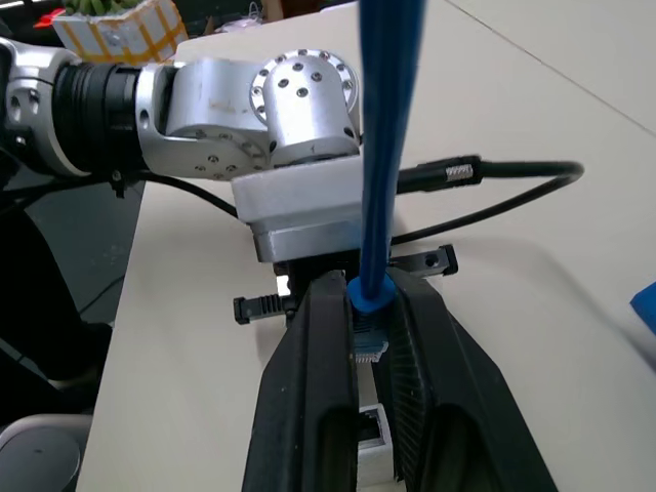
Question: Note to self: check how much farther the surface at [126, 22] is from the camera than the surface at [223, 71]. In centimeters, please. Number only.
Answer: 101.7

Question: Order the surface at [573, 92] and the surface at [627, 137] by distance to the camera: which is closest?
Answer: surface at [627, 137]

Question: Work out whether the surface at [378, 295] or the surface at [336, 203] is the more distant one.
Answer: surface at [336, 203]

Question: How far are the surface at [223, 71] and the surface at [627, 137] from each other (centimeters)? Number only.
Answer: 28.2

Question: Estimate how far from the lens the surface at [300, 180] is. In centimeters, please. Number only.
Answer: 13.6

